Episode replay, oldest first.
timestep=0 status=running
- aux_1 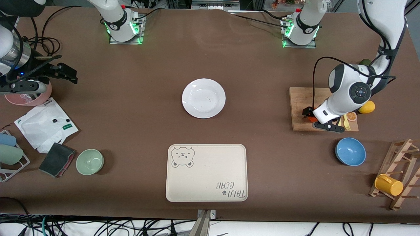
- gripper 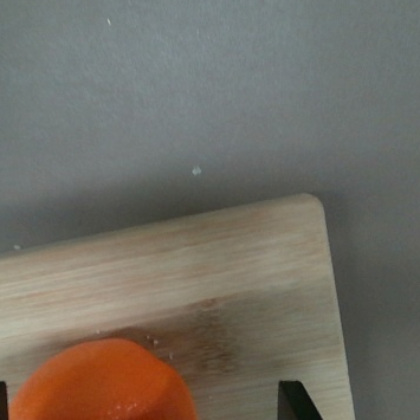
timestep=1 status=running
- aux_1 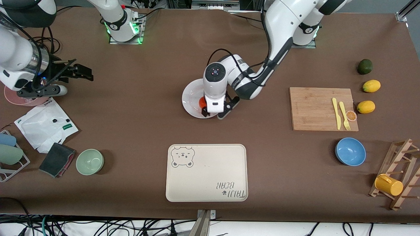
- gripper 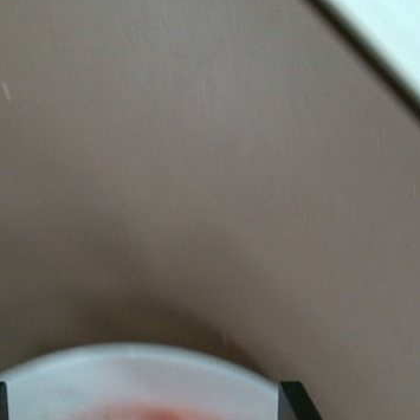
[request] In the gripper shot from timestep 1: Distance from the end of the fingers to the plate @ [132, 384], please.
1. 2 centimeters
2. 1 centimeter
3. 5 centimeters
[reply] 3
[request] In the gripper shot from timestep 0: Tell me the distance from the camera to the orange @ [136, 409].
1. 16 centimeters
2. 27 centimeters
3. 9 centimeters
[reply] 1
